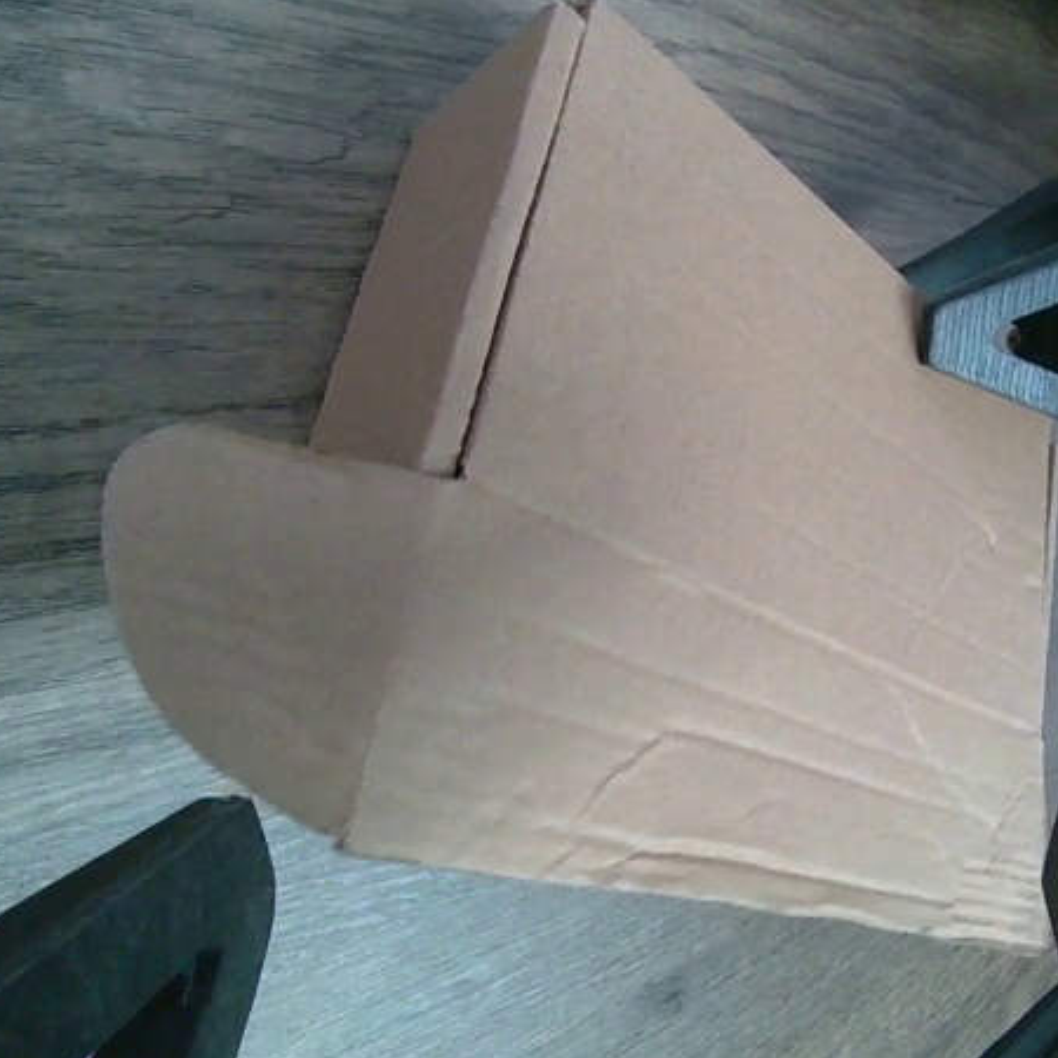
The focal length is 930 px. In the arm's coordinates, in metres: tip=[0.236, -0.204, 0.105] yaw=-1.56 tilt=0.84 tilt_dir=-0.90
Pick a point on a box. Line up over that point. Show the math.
Box: pixel (640, 584)
Going straight down, the gripper lands at: (472, 780)
Offset right in the image ≈ 0.032 m
Offset up in the image ≈ 0.025 m
Image right, in the arm's axes = (cos(yaw), sin(yaw)) = (cos(-1.56), sin(-1.56)) = (0.011, -1.000)
Image up, in the arm's axes = (-sin(yaw), cos(yaw)) = (1.000, 0.011)
Move = offset right * image right + offset up * image up = 0.032 * (0.011, -1.000) + 0.025 * (1.000, 0.011) = (0.025, -0.032) m
Goal = tip + move = (0.236, -0.204) + (0.025, -0.032) = (0.261, -0.236) m
Distance to move = sqrt(0.025^2 + (-0.032)^2) = 0.041 m
Lined up already (within 0.02 m)? 0.041 >= 0.02, so no
